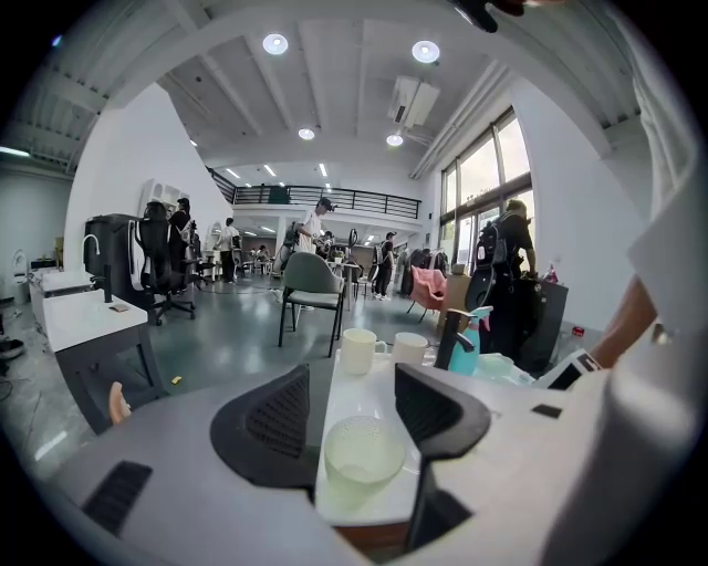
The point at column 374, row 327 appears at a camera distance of 2.03 m.
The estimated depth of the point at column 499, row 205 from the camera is 2.56 m.
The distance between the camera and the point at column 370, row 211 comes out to 5.91 m.
